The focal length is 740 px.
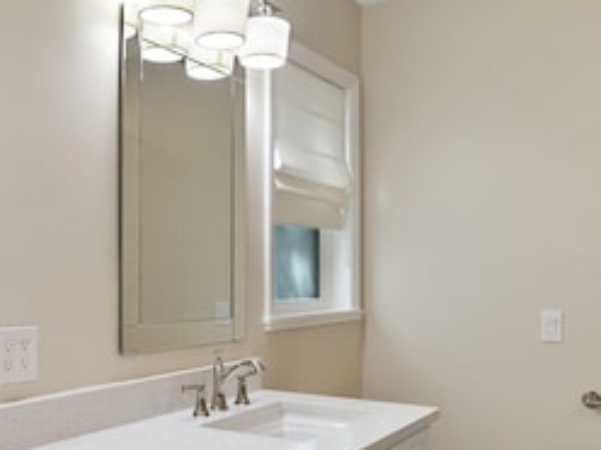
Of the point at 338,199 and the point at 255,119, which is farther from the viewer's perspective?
the point at 338,199

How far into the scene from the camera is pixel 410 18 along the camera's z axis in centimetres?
316

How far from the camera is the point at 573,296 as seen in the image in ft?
9.26

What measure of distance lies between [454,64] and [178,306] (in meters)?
1.65

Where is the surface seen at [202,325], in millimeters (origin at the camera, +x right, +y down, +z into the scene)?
(-289, 290, 2083)

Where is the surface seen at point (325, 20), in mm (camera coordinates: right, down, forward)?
(78, -785, 2935)

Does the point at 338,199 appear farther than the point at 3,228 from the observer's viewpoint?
Yes

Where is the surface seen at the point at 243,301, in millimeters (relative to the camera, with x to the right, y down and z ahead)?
(-188, 241, 2291)

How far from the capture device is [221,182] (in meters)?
2.22

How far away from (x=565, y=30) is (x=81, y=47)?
6.26 ft

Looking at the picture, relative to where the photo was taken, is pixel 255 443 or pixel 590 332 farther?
pixel 590 332

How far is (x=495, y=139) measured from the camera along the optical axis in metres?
2.97

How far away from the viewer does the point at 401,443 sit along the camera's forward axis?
6.06ft

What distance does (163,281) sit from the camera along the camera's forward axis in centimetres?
193

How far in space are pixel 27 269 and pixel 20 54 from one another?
0.47 meters

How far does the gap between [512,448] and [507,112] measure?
1259 millimetres

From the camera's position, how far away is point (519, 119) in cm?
294

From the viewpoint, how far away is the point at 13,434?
140cm

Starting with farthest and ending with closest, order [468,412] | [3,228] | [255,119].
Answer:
[468,412]
[255,119]
[3,228]

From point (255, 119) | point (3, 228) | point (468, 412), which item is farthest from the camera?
point (468, 412)

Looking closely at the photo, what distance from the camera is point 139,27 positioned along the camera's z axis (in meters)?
1.88

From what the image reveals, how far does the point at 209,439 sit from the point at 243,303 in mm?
724

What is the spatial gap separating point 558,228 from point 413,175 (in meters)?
0.58
